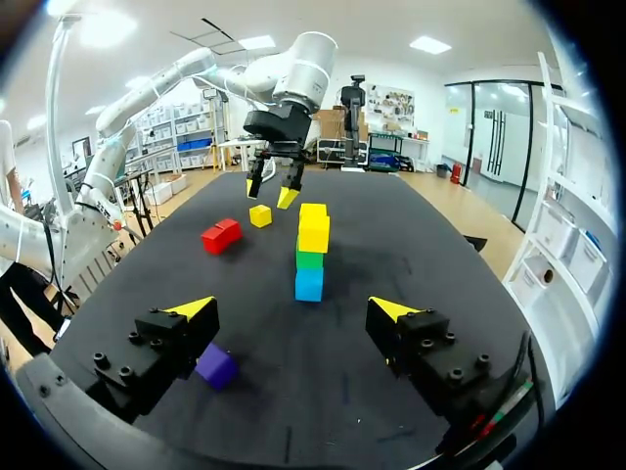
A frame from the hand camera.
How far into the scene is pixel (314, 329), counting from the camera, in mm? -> Approximately 197 mm
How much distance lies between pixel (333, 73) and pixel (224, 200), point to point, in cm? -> Approximately 440.0 cm
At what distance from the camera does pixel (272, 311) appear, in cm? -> Approximately 21.8 cm
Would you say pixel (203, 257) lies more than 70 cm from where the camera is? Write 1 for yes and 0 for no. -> 0
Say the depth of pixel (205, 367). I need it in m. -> Approximately 0.125 m
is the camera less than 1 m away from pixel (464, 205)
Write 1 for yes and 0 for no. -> 0
